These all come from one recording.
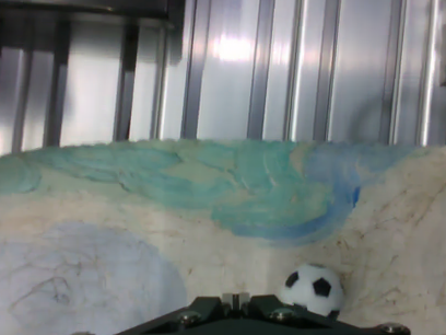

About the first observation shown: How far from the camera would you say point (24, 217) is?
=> 289 mm
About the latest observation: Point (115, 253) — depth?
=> 285 mm
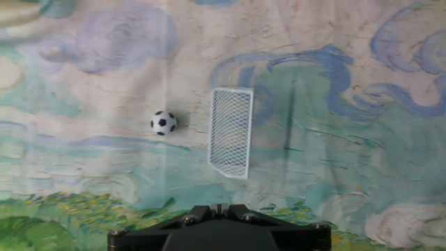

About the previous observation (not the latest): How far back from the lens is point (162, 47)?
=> 312 mm
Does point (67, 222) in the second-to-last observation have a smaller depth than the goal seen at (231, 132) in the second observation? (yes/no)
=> yes
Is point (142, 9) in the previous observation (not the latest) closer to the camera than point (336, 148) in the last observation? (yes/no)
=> yes
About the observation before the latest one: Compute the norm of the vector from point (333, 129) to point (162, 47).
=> 120 mm
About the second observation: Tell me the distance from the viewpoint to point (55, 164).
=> 474 mm
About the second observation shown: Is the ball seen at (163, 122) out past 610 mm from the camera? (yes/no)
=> no
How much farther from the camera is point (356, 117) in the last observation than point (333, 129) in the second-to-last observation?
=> 113 mm
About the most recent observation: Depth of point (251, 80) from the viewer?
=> 434 mm
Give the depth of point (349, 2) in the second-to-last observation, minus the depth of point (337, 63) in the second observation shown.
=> -113 mm
